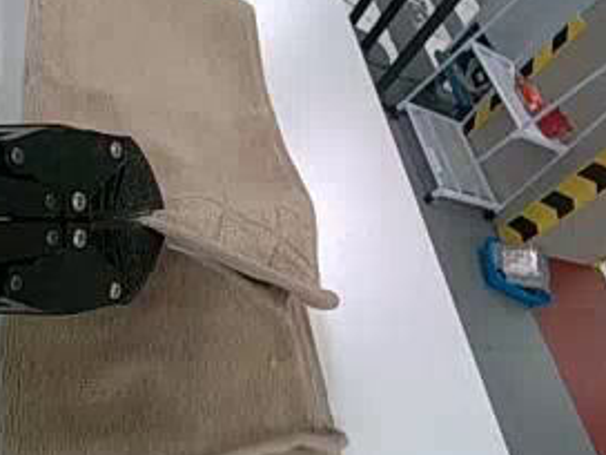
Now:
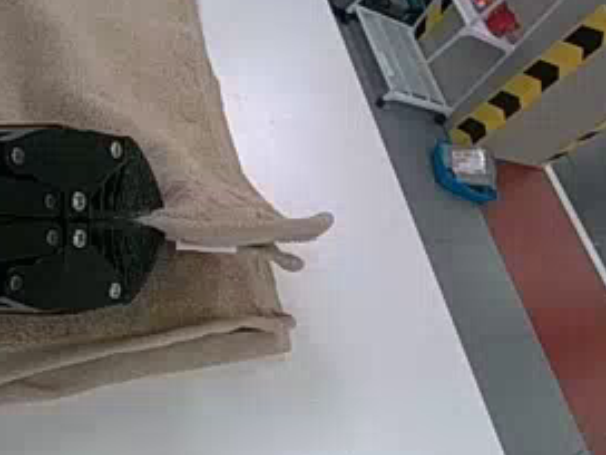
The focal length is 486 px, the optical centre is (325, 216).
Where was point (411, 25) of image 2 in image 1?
[459, 121]
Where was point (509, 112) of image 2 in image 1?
[562, 212]
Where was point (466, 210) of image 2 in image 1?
[518, 314]
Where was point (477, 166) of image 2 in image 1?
[529, 267]
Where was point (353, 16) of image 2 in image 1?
[403, 113]
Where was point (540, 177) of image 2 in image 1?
[595, 276]
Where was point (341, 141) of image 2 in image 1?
[413, 316]
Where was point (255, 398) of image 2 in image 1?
out of view
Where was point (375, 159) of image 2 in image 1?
[448, 334]
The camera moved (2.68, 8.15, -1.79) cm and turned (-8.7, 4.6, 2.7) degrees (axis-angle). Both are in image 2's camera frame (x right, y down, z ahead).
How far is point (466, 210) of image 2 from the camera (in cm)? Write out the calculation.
In image 1: (518, 314)
Lens distortion: small
Corrected for the turn = (518, 314) rotated by (8.7, -4.6, -2.7) degrees = (474, 229)
Parallax in y = 229 - 210 = 19 px
Pixels from centre = 229 - 216 = 13 px
Depth = (focal length * move down - pixels from centre * move ahead) / parallax = (486 * 8.15 - 13 * (-1.79)) / 19 = (3960.9 - (-23.27)) / 19 = 3984.17 / 19 = 209.7 cm
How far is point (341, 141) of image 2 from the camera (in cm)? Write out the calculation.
In image 1: (413, 316)
Lens distortion: small
Corrected for the turn = (413, 316) rotated by (8.7, -4.6, -2.7) degrees = (375, 237)
Parallax in y = 237 - 141 = 96 px
Pixels from centre = 237 - 216 = 21 px
Depth = (focal length * move down - pixels from centre * move ahead) / parallax = (486 * 8.15 - 21 * (-1.79)) / 96 = (3960.9 - (-37.59)) / 96 = 3998.49 / 96 = 41.7 cm
